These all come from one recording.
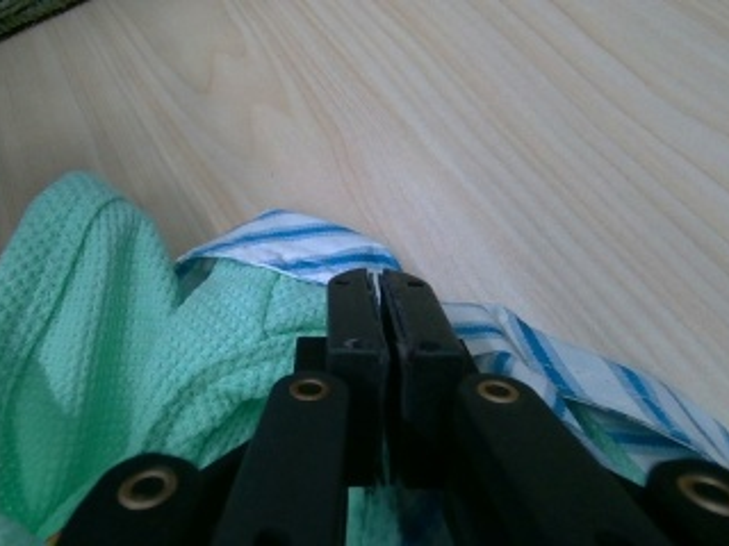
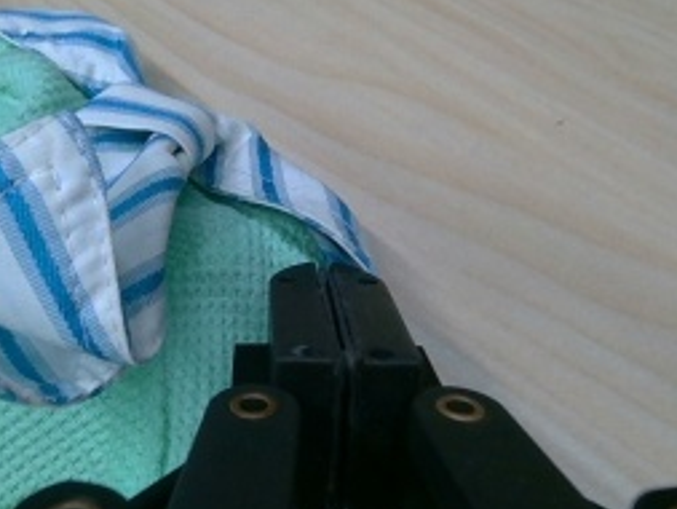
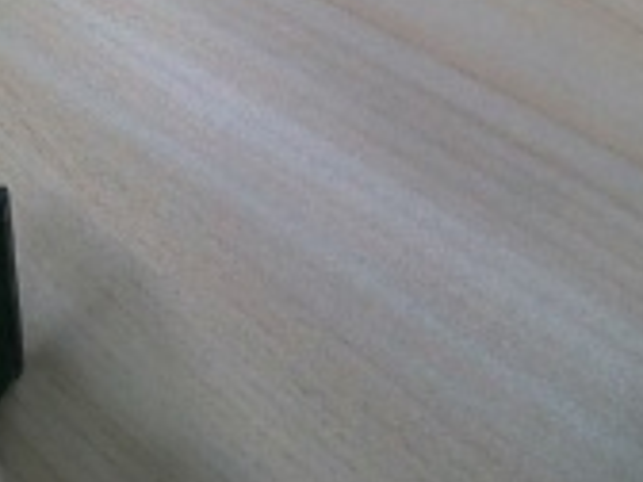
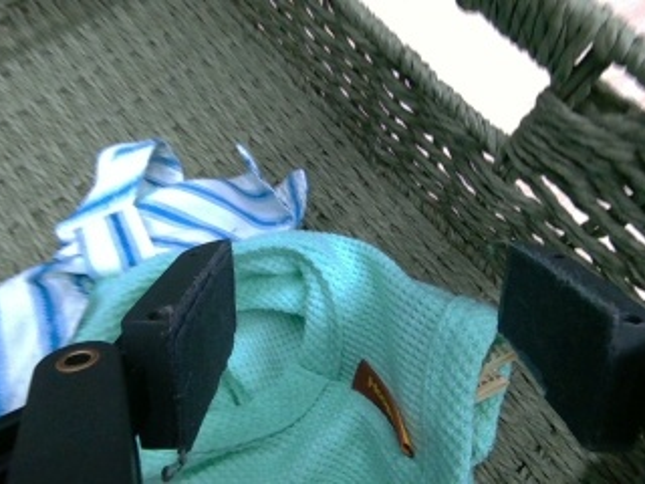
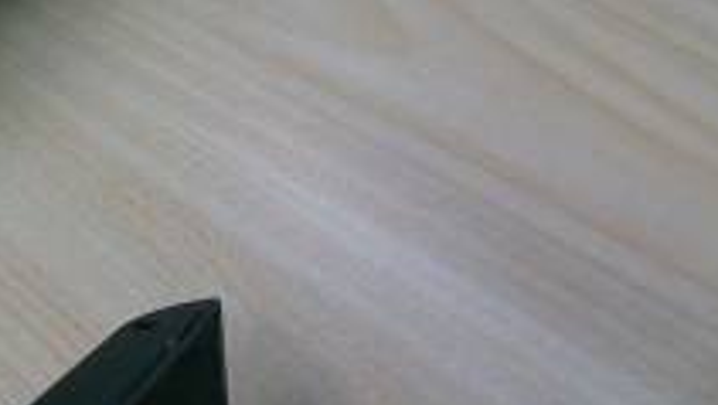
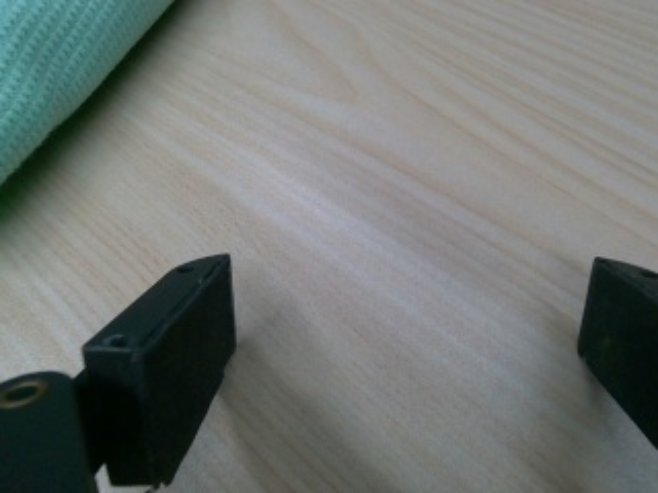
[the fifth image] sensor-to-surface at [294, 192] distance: 0.13 metres.
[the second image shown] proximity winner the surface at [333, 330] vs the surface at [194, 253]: The surface at [333, 330].
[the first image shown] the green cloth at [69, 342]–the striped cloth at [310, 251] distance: 0.05 metres.
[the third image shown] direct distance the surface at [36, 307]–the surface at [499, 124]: 0.06 metres.
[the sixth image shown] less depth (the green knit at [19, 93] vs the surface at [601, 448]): The surface at [601, 448].
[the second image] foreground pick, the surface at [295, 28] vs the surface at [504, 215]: The surface at [504, 215].
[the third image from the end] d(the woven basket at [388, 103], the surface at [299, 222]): 0.06 metres.
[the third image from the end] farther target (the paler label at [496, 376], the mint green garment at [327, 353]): The mint green garment.
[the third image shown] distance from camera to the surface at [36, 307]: 0.10 metres.
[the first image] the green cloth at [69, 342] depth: 0.09 metres.
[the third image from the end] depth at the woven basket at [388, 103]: 0.17 metres.
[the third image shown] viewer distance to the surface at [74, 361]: 0.10 metres.
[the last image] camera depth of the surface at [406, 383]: 0.10 metres.
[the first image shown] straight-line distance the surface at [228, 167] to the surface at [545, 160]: 0.11 metres.
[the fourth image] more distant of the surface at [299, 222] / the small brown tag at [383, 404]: The surface at [299, 222].
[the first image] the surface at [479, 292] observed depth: 0.15 metres.
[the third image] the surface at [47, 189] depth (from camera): 0.11 metres.
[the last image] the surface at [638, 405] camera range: 0.07 metres.
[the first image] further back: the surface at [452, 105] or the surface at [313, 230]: The surface at [452, 105].
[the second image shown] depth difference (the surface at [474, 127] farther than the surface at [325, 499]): 0.08 metres.
